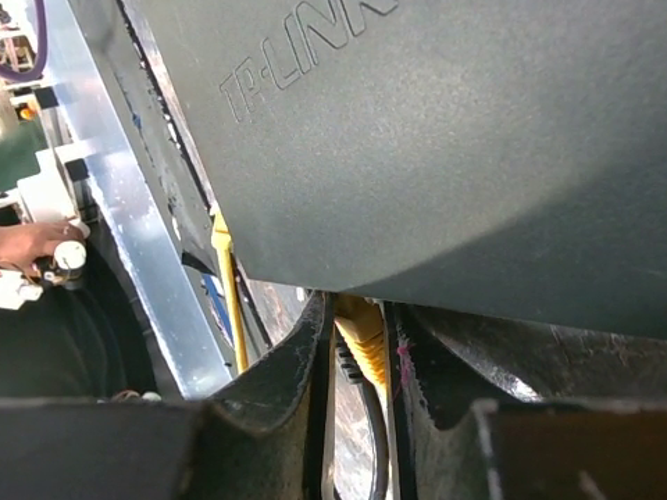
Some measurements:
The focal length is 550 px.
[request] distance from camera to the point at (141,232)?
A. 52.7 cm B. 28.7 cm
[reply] A.
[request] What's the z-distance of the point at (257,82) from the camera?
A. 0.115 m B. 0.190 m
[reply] A.
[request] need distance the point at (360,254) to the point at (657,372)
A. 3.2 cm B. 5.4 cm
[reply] B.
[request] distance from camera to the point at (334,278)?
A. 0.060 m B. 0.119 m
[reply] B.
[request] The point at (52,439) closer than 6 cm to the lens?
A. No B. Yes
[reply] B.
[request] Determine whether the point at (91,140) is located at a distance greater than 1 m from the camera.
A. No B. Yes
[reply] A.
